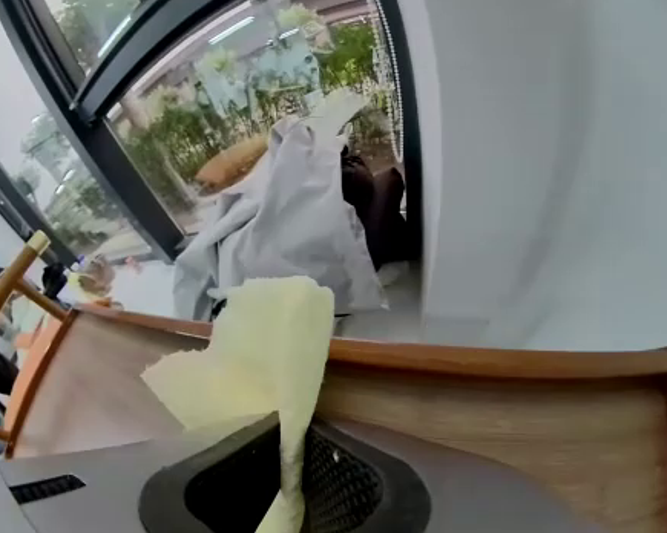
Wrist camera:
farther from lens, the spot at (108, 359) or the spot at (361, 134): The spot at (361, 134)
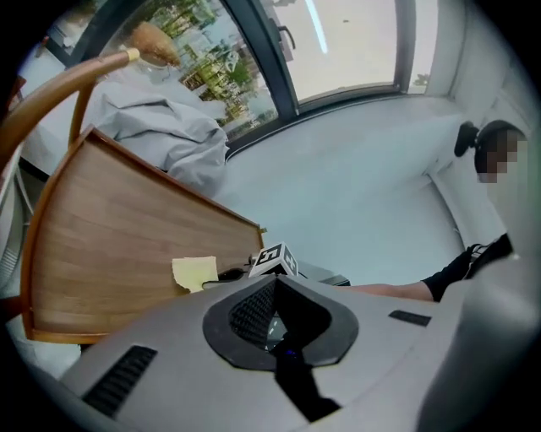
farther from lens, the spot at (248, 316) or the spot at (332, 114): The spot at (332, 114)
